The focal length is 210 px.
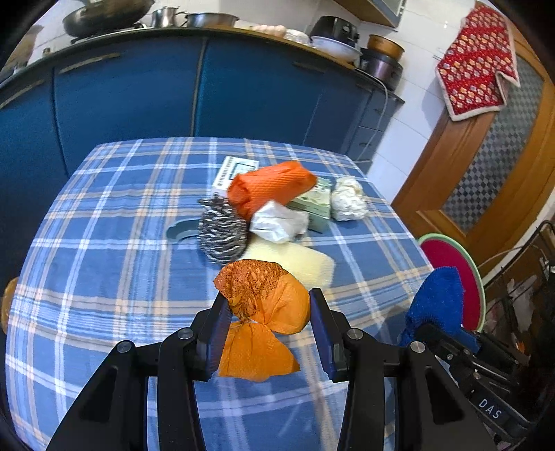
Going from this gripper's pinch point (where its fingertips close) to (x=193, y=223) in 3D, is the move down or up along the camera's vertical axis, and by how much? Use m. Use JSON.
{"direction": "up", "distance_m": 0.048}

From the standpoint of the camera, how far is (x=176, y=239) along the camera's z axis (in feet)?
0.647

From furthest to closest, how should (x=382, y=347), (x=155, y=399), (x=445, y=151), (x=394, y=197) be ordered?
(x=394, y=197) → (x=445, y=151) → (x=155, y=399) → (x=382, y=347)

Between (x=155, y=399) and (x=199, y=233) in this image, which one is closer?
(x=155, y=399)

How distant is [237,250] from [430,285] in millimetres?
169

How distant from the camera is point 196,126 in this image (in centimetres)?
51.0

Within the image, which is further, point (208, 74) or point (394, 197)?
point (394, 197)

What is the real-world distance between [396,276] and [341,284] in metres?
0.087

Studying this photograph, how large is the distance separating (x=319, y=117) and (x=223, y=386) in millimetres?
896

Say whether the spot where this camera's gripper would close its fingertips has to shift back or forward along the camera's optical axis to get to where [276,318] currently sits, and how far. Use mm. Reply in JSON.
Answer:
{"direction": "back", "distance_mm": 27}

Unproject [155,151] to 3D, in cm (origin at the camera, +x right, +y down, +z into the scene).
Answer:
(-20.0, -14.4, 30.4)

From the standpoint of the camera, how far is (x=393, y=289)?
21.7 cm

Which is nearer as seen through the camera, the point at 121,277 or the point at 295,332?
the point at 295,332

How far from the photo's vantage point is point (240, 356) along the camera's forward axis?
0.308 feet

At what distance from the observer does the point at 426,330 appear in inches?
4.69

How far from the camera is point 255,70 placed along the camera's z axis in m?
0.469

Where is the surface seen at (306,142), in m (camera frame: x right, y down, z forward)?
(0.142, -0.394, 0.831)

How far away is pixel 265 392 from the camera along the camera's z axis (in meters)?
0.126

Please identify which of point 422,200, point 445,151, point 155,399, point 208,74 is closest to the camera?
point 155,399

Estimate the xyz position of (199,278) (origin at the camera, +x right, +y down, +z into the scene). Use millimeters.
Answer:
(-64, 37, 179)

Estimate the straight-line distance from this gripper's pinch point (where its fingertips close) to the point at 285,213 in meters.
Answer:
0.081

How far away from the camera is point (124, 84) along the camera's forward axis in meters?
0.301

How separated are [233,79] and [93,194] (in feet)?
1.529

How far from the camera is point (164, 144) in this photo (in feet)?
1.065

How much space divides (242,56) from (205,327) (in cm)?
61.8

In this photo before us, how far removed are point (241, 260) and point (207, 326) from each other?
0.130 ft

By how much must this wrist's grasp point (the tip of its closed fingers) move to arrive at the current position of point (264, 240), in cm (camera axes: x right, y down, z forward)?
(-0.7, -3.1, 6.2)
